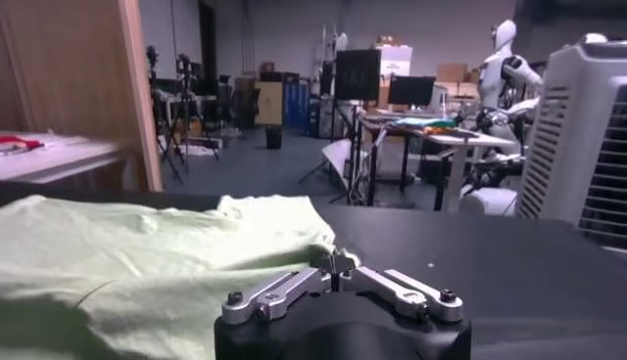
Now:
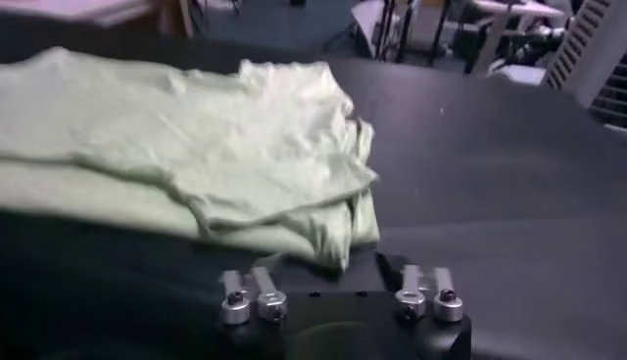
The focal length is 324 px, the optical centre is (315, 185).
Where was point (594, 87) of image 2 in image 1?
[575, 209]
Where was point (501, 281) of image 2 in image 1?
out of view
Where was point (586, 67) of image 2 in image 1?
[559, 190]
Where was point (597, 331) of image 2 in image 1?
out of view
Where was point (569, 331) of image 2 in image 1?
out of view
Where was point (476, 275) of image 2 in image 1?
out of view
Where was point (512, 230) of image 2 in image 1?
out of view
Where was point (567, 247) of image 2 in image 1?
out of view
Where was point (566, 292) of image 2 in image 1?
out of view
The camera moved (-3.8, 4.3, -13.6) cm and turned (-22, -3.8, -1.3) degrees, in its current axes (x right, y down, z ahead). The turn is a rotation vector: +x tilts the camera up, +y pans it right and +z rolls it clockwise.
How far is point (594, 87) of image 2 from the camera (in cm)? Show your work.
In image 1: (575, 209)
Lens distortion: small
Without the rotation = (575, 209) rotated by (22, 3.8, 1.3) degrees = (626, 86)
Shift in x = 626 - 594 = 32 px
Pixels from centre = 626 - 315 = 311 px
Depth = (focal length * move right - pixels from centre * move ahead) / shift = (324 * (-3.8) - 311 * (-13.6)) / 32 = (-1231.2 - (-4229.6)) / 32 = 2998.4 / 32 = 93.7 cm
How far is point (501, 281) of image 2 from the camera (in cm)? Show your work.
In image 1: out of view, so can't triangulate
Depth by eye: about 31.7 cm
